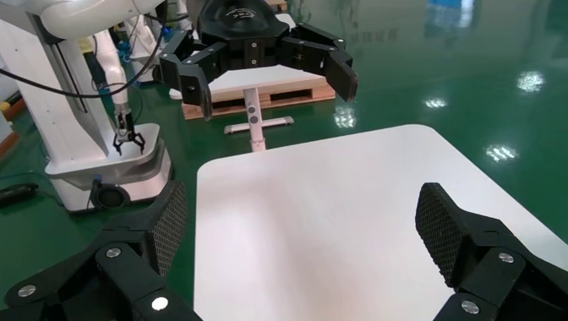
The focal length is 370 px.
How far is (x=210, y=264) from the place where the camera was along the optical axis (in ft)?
1.856

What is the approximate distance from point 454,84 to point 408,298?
2.082 metres

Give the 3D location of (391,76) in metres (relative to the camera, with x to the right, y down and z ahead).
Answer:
(0.711, -0.555, 2.454)

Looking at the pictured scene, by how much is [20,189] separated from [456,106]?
7.764ft

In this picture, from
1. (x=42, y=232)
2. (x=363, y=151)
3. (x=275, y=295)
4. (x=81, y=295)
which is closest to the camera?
(x=81, y=295)

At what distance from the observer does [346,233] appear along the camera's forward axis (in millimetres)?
617

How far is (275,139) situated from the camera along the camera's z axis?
1.966 m

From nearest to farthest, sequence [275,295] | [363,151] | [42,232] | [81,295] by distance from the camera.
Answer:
[81,295], [275,295], [363,151], [42,232]

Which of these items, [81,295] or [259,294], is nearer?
[81,295]

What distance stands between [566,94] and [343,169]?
2.008 metres

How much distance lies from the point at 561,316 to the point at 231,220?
0.589 m

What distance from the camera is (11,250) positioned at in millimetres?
1574

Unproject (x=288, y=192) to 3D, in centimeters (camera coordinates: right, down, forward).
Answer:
(0.9, 6.2, 71.7)

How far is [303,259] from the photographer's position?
0.570 m

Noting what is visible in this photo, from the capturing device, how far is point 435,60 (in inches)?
102.86

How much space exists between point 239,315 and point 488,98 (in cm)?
209.5

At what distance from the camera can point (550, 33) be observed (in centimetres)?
286.3

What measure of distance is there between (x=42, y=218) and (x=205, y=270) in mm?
1585

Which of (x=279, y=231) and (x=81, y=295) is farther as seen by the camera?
(x=279, y=231)

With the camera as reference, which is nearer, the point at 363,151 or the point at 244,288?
the point at 244,288

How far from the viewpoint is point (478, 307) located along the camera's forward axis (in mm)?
79

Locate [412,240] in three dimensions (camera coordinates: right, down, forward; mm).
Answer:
(209, 131, 599)

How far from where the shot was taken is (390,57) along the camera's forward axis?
8.923 feet
